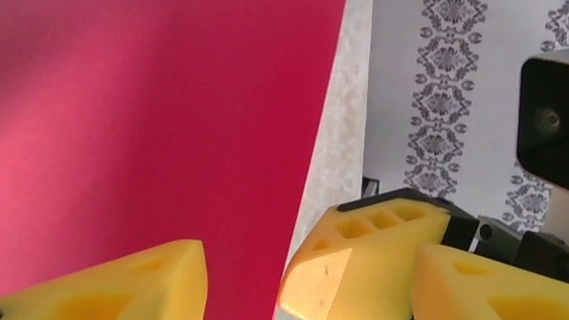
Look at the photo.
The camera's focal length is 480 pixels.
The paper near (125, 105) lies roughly 8.0 centimeters from the fingertips.
